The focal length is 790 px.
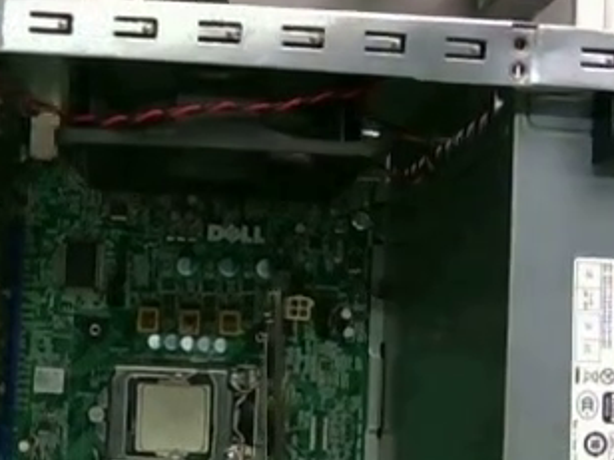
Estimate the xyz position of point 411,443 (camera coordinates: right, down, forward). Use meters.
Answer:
(0.042, 0.086, 0.317)

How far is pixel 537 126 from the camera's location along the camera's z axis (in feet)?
0.77

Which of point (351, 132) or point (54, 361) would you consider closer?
point (351, 132)

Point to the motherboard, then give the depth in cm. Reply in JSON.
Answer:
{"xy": [52, 309], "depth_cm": 34.8}

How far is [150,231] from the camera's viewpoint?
35.7 cm

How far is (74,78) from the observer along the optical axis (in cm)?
21.7

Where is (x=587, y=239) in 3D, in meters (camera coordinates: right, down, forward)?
(0.079, 0.003, 0.234)

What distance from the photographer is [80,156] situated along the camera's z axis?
23.4cm

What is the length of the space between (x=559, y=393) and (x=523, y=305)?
0.088ft

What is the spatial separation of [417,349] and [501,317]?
0.09m

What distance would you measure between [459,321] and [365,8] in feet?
0.60

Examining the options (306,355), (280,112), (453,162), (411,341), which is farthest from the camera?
(306,355)

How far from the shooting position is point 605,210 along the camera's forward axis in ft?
0.77

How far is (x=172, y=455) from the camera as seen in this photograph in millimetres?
342

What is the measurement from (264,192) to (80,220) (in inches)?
3.82

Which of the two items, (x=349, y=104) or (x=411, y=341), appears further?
(x=411, y=341)

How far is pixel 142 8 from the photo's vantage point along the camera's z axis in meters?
0.21

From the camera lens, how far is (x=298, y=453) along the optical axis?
356 mm
